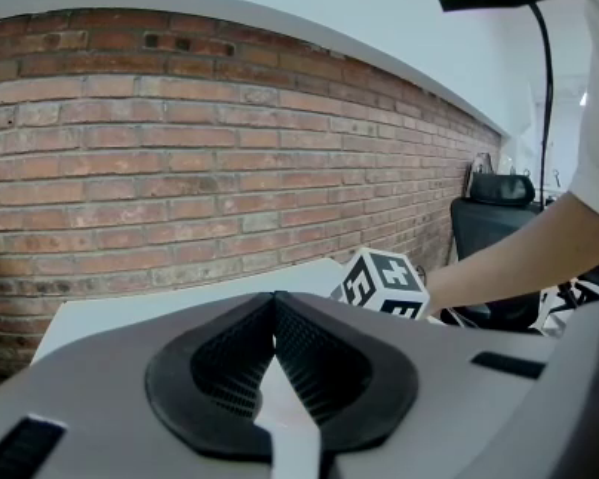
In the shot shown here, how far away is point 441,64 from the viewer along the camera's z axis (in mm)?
703

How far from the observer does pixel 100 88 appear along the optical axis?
0.986 ft

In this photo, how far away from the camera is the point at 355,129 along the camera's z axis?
71.5 centimetres

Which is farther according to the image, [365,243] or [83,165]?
[365,243]

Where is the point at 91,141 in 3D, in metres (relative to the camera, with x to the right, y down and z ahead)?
(-0.456, -0.194, 0.336)

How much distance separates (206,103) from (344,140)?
18.15 inches

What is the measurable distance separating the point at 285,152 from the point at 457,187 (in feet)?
4.397

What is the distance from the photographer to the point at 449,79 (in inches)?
30.21

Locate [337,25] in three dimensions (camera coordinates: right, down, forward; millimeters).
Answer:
(114, -529, 408)

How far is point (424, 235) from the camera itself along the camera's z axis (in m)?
1.216

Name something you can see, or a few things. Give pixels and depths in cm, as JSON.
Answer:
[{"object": "brick wall", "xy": [172, 157], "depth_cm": 44.9}, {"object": "table", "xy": [122, 316], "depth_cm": 42.6}]

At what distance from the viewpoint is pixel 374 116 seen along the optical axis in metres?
0.746

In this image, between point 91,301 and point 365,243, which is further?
point 365,243

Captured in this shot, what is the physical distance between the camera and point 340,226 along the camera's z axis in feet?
2.655

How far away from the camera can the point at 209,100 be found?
0.444 meters

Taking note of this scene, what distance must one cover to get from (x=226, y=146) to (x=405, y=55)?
2.220 feet

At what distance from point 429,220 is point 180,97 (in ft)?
4.291

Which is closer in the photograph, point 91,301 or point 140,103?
point 140,103
